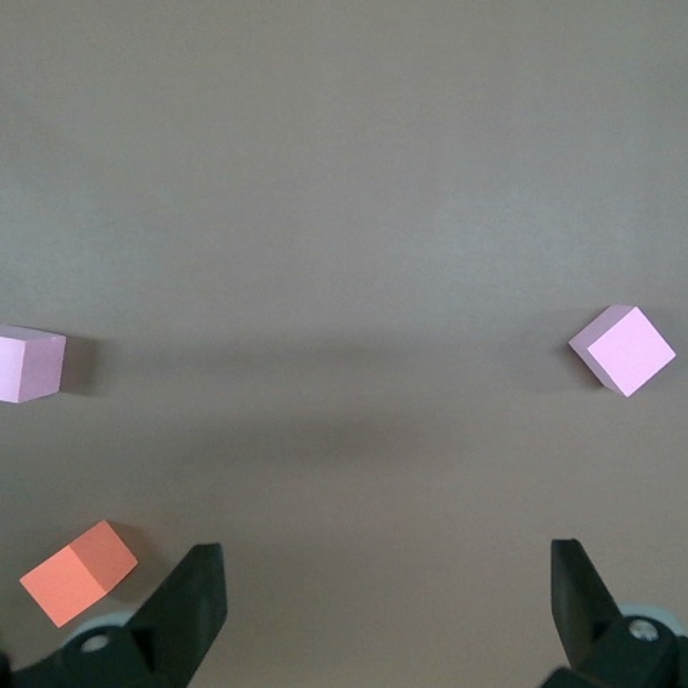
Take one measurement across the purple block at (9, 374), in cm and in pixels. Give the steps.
True size ≈ 7.0 cm
Endpoints: (6, 400), (16, 327)
Apparent size = √((16 - 6)² + (400 - 327)²) = 74 px
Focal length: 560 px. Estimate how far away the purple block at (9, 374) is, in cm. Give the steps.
Depth = focal length × true size / apparent size = 560 × 7.0 / 74 = 53.0 cm
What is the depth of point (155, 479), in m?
0.57
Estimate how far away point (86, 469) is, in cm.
57.2
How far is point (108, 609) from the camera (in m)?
0.59
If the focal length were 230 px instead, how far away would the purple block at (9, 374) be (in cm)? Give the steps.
Depth = focal length × true size / apparent size = 230 × 7.0 / 74 = 21.8 cm
